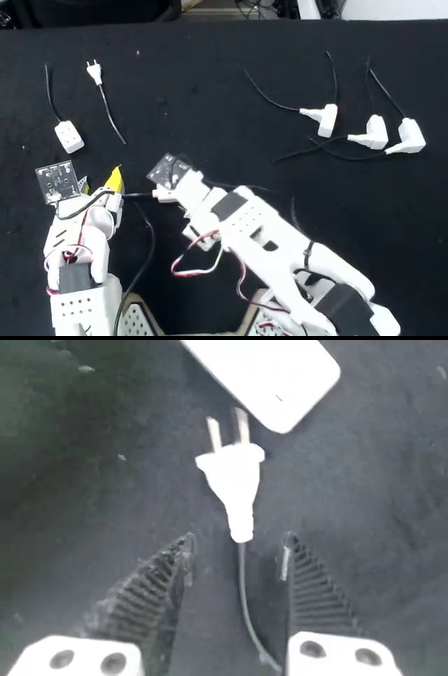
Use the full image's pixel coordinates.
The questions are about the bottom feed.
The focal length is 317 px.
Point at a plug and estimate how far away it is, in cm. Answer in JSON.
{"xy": [234, 476], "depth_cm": 12.8}
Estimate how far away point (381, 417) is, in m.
0.126
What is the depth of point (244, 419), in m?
0.126
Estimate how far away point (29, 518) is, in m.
0.135
